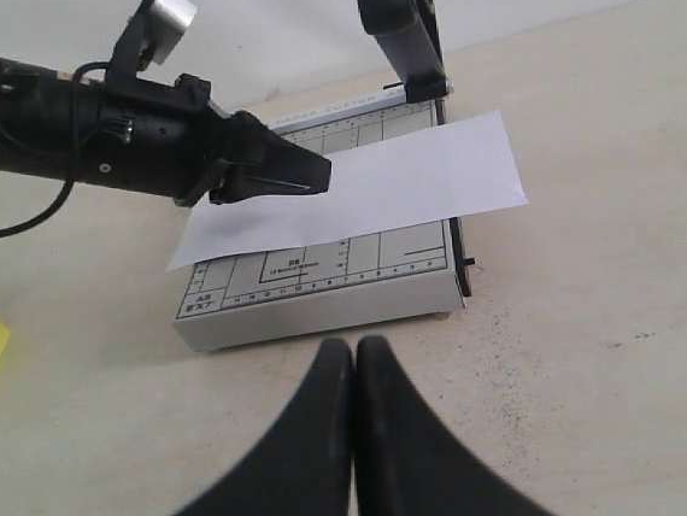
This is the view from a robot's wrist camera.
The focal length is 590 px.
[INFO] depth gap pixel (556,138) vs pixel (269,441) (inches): 14.5
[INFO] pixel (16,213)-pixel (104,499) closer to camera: pixel (104,499)
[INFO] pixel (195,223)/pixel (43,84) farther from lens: pixel (195,223)
